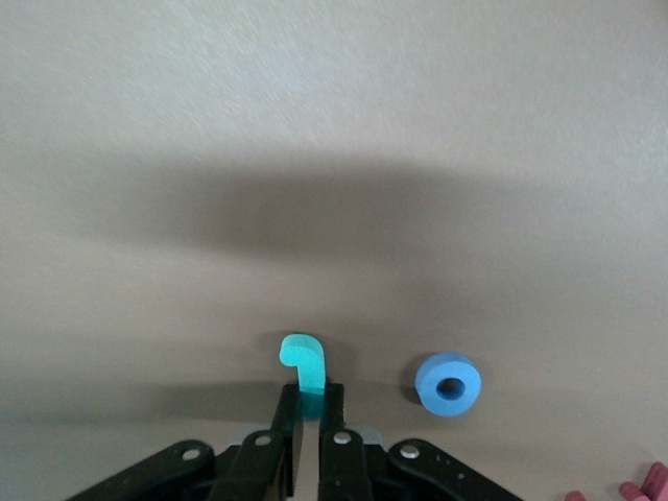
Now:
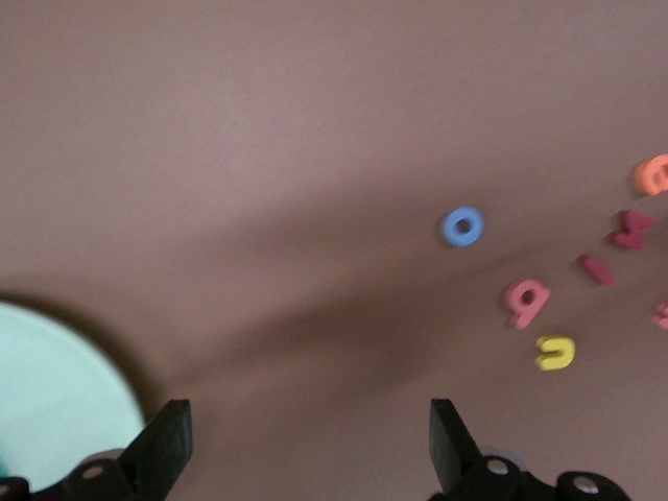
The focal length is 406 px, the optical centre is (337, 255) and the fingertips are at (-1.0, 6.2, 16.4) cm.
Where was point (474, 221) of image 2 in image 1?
[466, 391]
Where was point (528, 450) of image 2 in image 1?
out of view
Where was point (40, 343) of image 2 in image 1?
out of view
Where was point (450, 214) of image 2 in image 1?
[440, 365]
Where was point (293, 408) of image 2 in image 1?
out of view
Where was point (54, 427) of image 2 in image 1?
out of view
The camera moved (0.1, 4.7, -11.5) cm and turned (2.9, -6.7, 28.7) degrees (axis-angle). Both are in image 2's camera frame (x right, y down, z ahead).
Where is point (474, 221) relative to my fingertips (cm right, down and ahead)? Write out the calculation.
Same point in image 1: (466, 391)
Lens distortion: small
Corrected for the turn = (466, 391) rotated by (-2.9, 6.7, -28.7) degrees = (580, 325)
Disparity in x = 580 - 474 = 106 px
Pixels from centre = 580 - 337 = 243 px
Depth = (focal length · move right - pixels from centre · move ahead) / disparity = (406 · 0.1 - 243 · (-11.5)) / 106 = (40.6 - (-2794.5)) / 106 = 2835.1 / 106 = 26.7 cm
Right of the camera = (x - centre x) · depth / focal length = (474 - 337) · 26.7 / 406 = 9.0 cm
Down from the camera = (y - centre y) · depth / focal length = (221 - 255) · 26.7 / 406 = -2.2 cm
Offset = (right, down, depth) - fingertips = (9.0, -2.2, 26.7) - (-1.0, 6.2, 16.4) = (10.0, -8.4, 10.3) cm
Between the fingers? no
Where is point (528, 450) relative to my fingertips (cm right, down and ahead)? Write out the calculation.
Same point in image 1: out of view, so can't triangulate
Depth ≈ 31.0 cm
Right of the camera ≈ 14.8 cm
Down from the camera ≈ 15.1 cm
Offset = (right, down, depth) - fingertips = (14.8, 15.1, 31.0) - (-1.0, 6.2, 16.4) = (15.8, 8.9, 14.6) cm
Between the fingers? no
